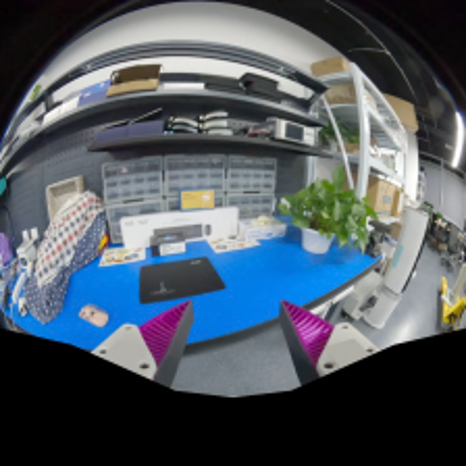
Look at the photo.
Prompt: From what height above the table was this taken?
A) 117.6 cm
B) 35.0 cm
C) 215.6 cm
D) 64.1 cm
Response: B

